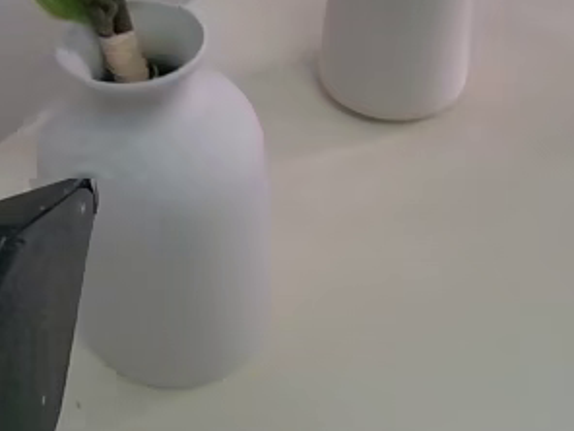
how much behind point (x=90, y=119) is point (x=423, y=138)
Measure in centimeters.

Just about 15.8 centimeters.

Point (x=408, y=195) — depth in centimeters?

The camera is 35.8 centimeters from point (x=408, y=195).

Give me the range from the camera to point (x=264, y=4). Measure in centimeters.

45.2 centimeters.

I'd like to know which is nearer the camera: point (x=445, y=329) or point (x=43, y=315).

Point (x=43, y=315) is nearer.

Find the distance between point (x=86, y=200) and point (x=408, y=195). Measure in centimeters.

Approximately 27.0 centimeters.

